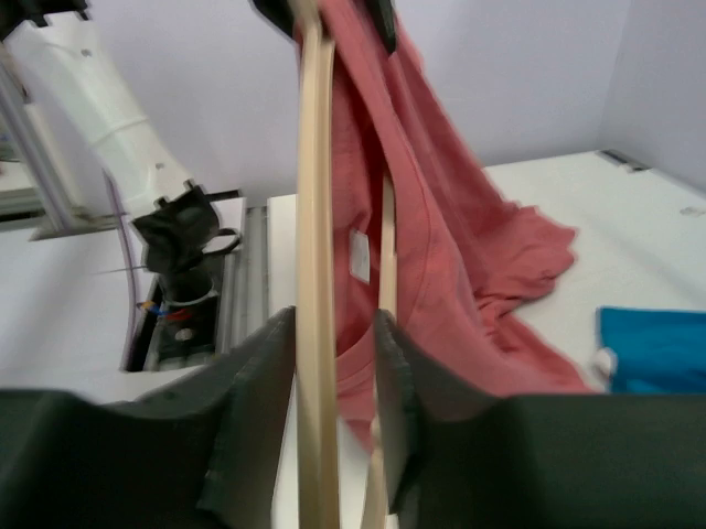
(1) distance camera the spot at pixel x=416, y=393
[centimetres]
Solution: 7.8 centimetres
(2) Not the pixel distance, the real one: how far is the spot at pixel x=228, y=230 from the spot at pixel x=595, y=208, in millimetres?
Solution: 572 millimetres
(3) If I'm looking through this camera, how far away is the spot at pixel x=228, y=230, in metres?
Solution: 0.610 metres
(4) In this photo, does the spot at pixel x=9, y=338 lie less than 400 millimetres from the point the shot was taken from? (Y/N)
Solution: N
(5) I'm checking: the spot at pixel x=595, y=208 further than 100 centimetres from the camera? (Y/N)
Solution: N
